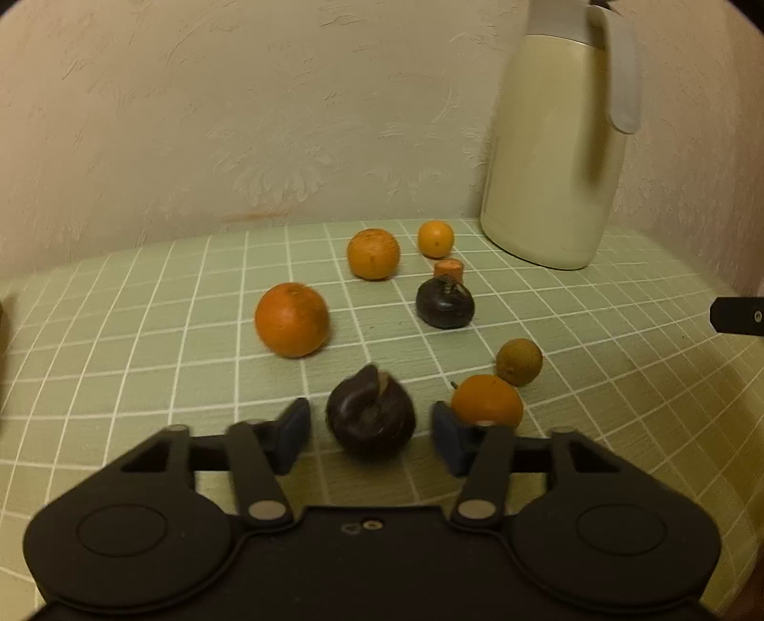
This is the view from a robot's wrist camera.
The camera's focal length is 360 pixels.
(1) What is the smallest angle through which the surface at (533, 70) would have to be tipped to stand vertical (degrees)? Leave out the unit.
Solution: 5
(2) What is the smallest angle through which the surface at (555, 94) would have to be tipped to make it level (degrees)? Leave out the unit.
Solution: 86
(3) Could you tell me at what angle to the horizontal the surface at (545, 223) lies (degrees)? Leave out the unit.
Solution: 89
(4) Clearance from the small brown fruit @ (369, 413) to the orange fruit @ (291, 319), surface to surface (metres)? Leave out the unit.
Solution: 0.045
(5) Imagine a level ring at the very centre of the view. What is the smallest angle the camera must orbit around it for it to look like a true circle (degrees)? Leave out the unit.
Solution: 53
